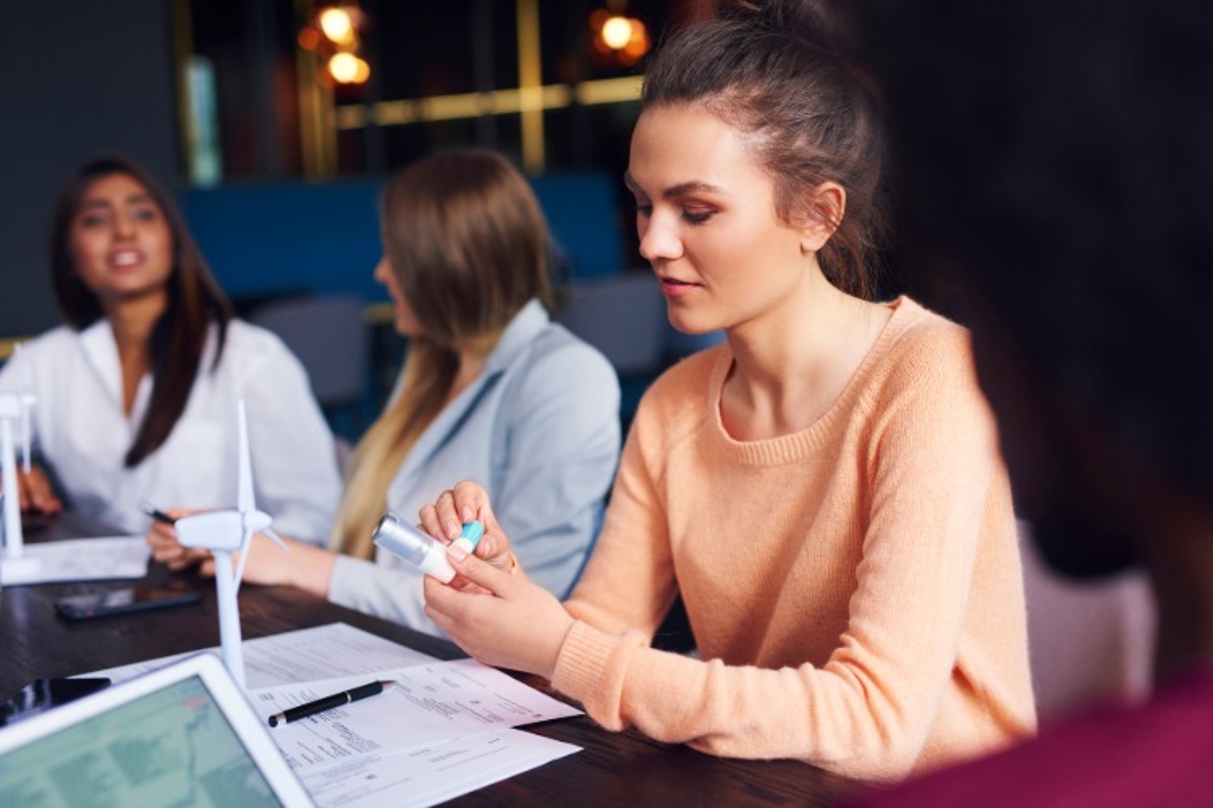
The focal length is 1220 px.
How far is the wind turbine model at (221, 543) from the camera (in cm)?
112.8
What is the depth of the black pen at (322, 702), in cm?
119.8
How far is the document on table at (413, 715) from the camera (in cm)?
118.9
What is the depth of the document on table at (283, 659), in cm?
139.6
